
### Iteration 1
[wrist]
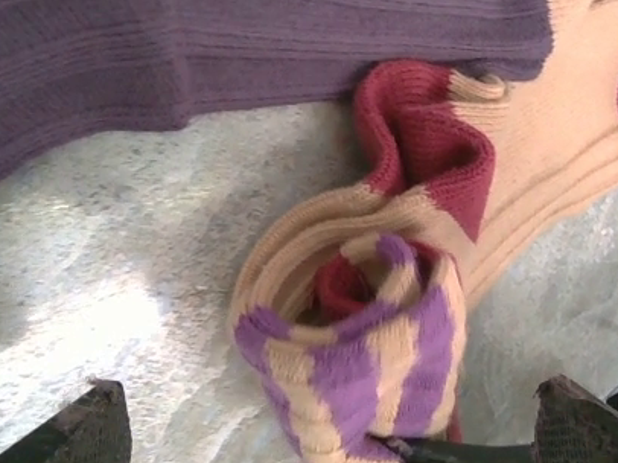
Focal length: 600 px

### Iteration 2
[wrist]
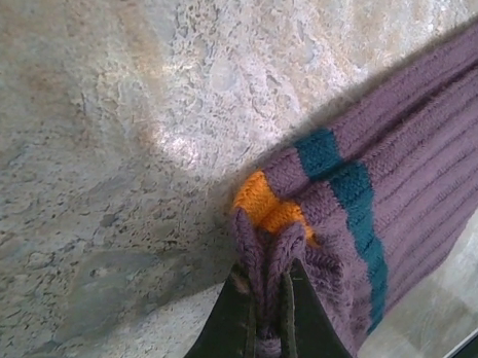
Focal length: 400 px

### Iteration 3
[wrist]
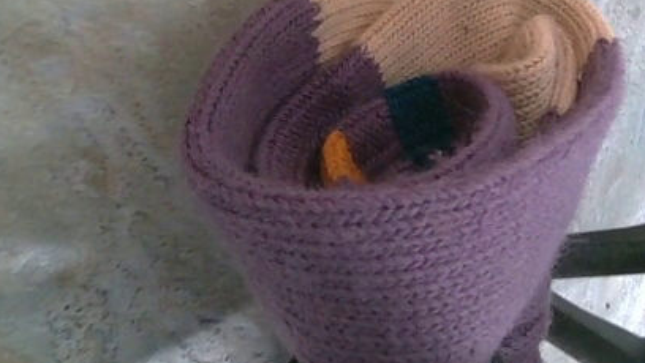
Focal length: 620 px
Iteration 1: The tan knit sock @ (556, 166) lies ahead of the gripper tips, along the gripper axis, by 124 mm.
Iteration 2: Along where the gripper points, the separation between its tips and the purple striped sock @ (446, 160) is 40 mm.
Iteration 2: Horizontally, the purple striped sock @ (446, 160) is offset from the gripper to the right.
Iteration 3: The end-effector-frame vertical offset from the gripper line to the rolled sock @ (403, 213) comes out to 40 mm up.
